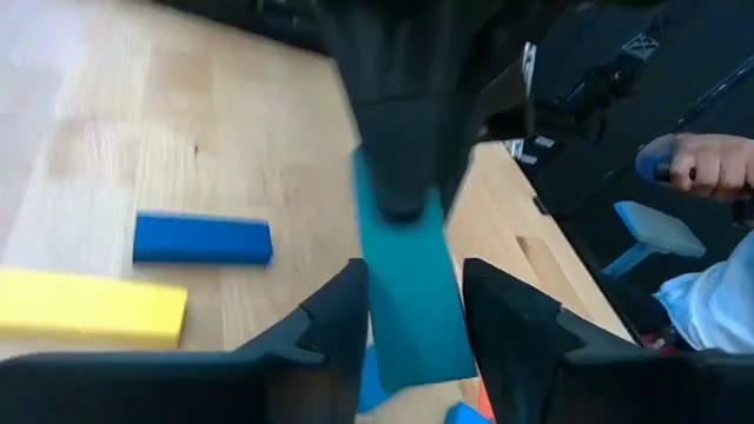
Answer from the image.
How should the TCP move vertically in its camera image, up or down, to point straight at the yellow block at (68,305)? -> down
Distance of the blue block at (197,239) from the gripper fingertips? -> 6 inches
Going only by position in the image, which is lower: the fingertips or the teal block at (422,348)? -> the teal block at (422,348)
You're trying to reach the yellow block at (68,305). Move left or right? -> left
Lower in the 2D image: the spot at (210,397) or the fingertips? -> the spot at (210,397)
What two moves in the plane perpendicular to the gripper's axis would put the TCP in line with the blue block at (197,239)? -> left: 4 inches, down: 1 inch
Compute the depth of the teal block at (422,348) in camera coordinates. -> 4 inches
